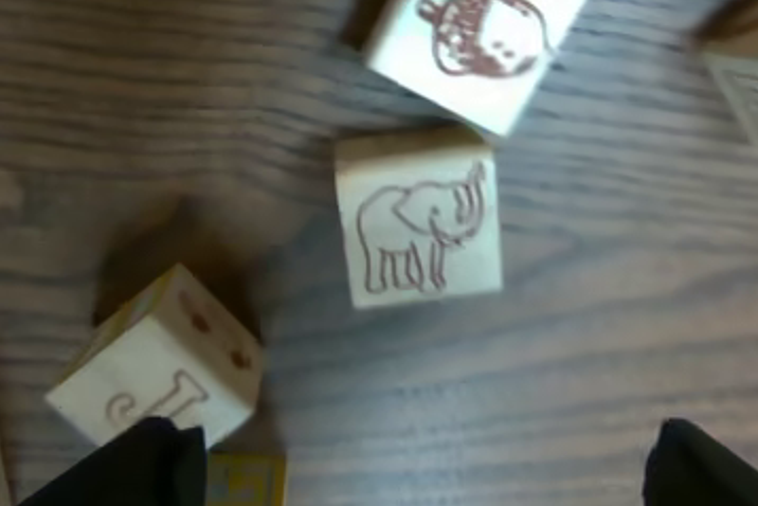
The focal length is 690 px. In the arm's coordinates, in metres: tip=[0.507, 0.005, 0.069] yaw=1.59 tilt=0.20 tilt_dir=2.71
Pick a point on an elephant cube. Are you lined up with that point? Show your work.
Elephant cube: at (420, 214)
Where the gripper would land: (375, 316)
Gap right in the image ≈ 0.008 m
Gap up in the image ≈ 0.022 m
Image right, in the arm's axes = (cos(yaw), sin(yaw)) = (cos(1.59), sin(1.59)) = (-0.019, 1.000)
Image up, in the arm's axes = (-sin(yaw), cos(yaw)) = (-1.000, -0.019)
Move = gap right * image right + gap up * image up = 0.008 * (-0.019, 1.000) + 0.022 * (-1.000, -0.019) = (-0.022, 0.008) m
New position = tip + move = (0.507, 0.005) + (-0.022, 0.008) = (0.485, 0.013) m
Distance to move = sqrt((-0.022)^2 + 0.008^2) = 0.023 m
Lined up (within 0.02 m)? 0.023 >= 0.02, so no
